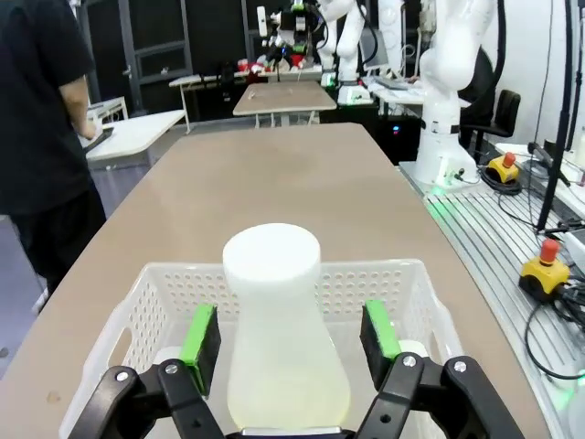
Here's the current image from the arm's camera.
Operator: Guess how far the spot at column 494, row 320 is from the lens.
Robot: Roughly 0.318 m.
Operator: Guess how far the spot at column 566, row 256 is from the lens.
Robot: Roughly 0.579 m.
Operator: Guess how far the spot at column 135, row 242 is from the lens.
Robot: Roughly 0.501 m.
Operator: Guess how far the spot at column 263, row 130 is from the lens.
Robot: Roughly 1.012 m.
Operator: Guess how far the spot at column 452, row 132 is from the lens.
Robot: Roughly 0.815 m.
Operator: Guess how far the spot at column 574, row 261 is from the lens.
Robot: Roughly 0.544 m.
